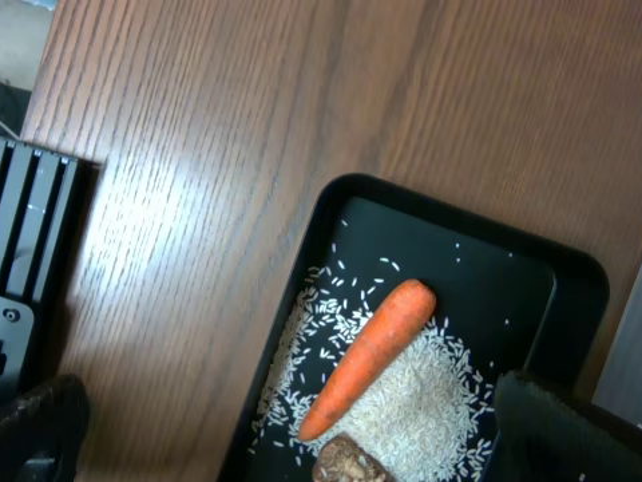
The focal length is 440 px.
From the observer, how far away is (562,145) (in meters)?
0.310

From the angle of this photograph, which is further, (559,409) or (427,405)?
(427,405)

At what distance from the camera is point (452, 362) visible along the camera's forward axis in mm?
306

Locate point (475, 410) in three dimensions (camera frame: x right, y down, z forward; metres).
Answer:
(0.107, 0.118, 0.308)

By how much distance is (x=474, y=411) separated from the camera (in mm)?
308

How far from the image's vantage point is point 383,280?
1.003 feet

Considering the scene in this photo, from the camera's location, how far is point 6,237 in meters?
0.281

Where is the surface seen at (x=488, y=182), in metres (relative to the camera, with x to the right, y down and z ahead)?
(0.116, -0.040, 0.309)

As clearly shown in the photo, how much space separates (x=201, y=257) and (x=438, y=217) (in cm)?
16.6

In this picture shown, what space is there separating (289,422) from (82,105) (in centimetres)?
27.2

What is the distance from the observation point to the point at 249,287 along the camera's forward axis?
309mm

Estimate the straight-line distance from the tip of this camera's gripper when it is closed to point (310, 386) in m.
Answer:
0.224

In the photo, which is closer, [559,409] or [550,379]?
[559,409]

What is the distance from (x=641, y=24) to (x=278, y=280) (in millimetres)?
305

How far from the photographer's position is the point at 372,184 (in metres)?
0.275

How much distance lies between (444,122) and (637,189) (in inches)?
5.53

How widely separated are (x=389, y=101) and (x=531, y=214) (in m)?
0.126

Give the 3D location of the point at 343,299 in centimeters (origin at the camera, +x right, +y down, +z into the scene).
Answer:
(1.5, 4.1, 30.6)

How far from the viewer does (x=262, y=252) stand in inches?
12.13

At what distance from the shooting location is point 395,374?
0.990 feet

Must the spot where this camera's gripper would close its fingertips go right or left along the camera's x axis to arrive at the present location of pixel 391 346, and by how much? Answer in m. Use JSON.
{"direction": "right", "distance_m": 0.053}

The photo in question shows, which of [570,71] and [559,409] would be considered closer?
[559,409]

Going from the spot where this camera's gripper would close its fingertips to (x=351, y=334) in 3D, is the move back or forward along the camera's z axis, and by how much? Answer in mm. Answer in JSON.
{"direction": "forward", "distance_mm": 212}

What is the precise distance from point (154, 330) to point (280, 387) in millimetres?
100

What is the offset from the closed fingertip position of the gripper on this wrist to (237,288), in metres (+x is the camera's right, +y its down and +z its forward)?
(-0.053, 0.000, 0.214)
